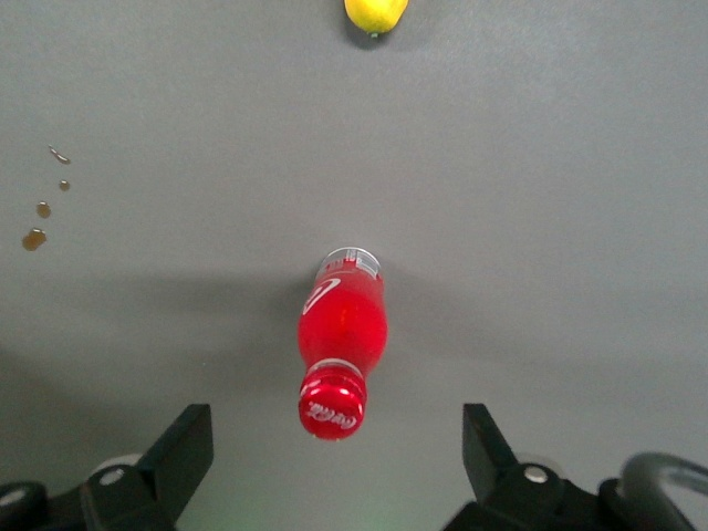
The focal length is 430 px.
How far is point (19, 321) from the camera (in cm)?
36.1
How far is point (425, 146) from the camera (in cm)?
32.2
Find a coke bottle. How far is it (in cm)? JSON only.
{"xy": [343, 329], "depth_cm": 21.1}
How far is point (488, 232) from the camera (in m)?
0.340
